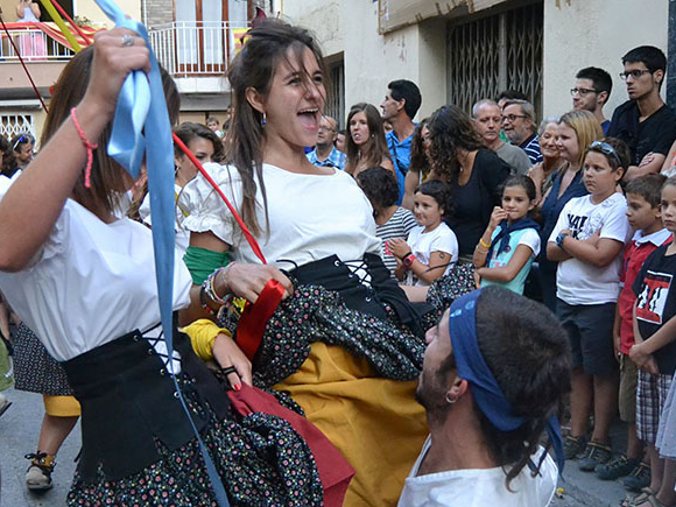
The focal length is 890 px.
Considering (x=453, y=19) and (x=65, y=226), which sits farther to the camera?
(x=453, y=19)

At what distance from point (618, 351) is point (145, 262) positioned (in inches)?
137

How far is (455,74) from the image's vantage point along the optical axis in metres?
10.0

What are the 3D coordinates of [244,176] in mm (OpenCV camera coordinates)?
(-238, -194, 2237)

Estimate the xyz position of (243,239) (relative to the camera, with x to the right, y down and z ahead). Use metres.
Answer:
(-0.24, -0.03, 2.23)

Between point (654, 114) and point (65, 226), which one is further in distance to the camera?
point (654, 114)

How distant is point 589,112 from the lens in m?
5.60

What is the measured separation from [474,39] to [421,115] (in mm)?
1219

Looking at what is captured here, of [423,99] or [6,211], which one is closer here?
[6,211]

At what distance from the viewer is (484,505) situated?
5.83ft

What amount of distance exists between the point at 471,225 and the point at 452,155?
48 cm

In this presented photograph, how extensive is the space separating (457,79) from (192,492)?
8823 millimetres

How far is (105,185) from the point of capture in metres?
1.71

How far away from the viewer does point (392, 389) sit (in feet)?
6.76

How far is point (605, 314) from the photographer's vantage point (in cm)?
476

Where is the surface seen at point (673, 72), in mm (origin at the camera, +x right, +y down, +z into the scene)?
(2224, -1197, 6066)

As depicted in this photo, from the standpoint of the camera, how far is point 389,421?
81.6 inches

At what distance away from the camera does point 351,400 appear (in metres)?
2.00

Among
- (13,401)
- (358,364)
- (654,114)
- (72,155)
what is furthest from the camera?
(13,401)

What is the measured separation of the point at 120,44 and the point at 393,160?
5792 millimetres

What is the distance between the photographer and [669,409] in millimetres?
4012

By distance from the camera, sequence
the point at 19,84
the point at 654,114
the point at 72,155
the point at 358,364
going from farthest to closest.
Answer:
the point at 19,84
the point at 654,114
the point at 358,364
the point at 72,155

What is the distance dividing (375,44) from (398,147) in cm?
471
